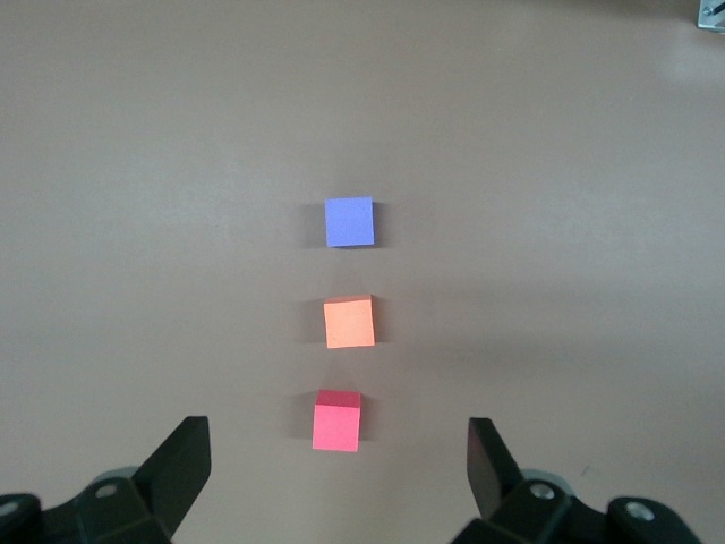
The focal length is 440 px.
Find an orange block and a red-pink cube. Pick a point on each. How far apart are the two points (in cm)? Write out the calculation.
Orange block: at (348, 314), depth ≈ 57.1 cm
Red-pink cube: at (335, 430), depth ≈ 59.0 cm
Gap in the image plane ≈ 15.8 cm
Depth gap = 59.0 - 57.1 = 1.9 cm
Distance = sqrt(gap in the image plane^2 + depth gap^2) = sqrt(15.8^2 + 1.9^2) = 15.9 cm
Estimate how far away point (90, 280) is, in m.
0.620
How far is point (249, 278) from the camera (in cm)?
62.4
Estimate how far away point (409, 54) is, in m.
0.600
